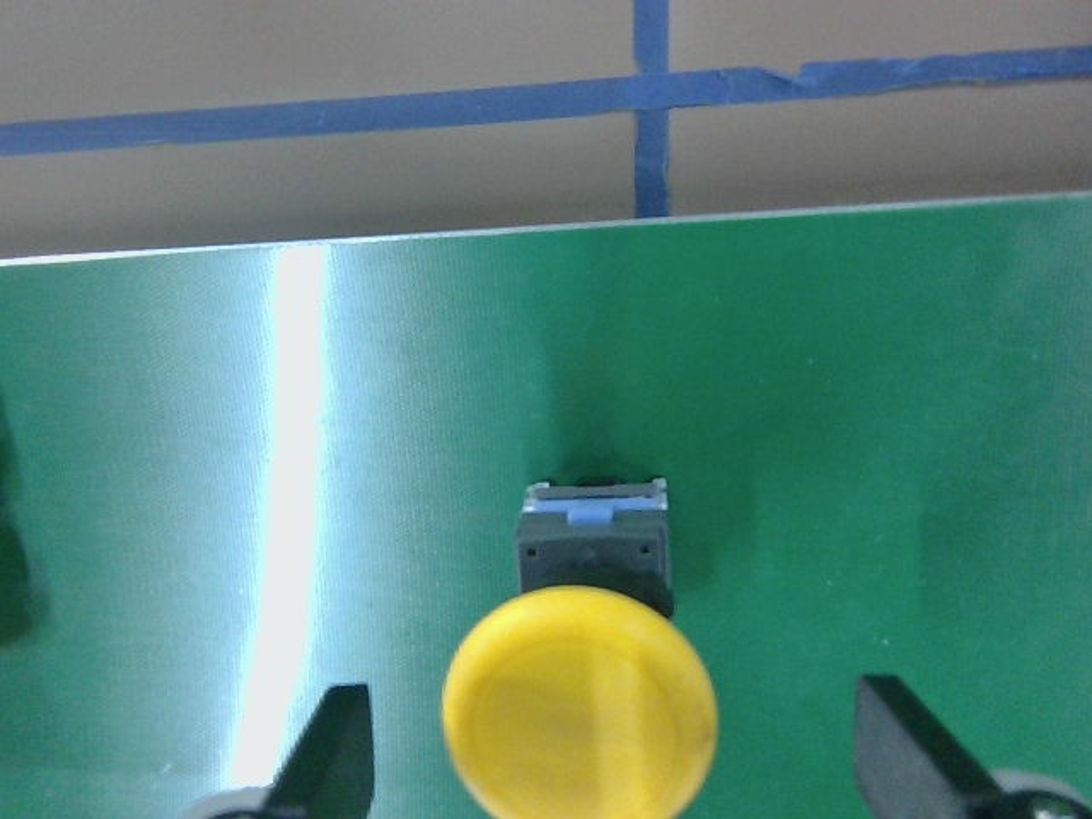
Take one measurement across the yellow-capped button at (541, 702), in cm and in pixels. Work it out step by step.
Actual size ≈ 5.2 cm
Edge pixels: (444, 702), (715, 702)
Size in pixels = 715 - 444 = 271 px
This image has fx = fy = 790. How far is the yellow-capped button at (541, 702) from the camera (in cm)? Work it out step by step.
Depth = focal length × actual size / size in pixels = 790 × 5.2 / 271 = 15.2 cm
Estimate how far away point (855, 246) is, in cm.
16.4
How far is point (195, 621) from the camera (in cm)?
19.5
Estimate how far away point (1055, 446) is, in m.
0.17
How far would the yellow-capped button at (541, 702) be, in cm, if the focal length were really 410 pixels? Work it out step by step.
Depth = focal length × actual size / size in pixels = 410 × 5.2 / 271 = 7.9 cm
